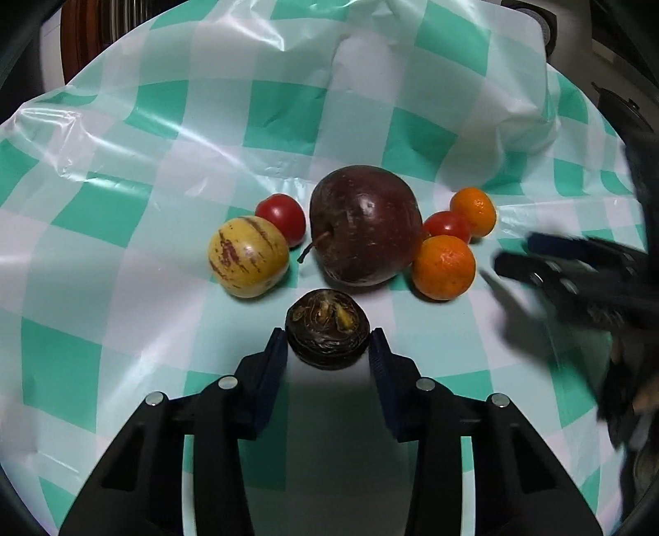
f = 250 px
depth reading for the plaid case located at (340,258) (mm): No plaid case in view
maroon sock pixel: Not in the image
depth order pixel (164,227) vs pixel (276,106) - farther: pixel (276,106)
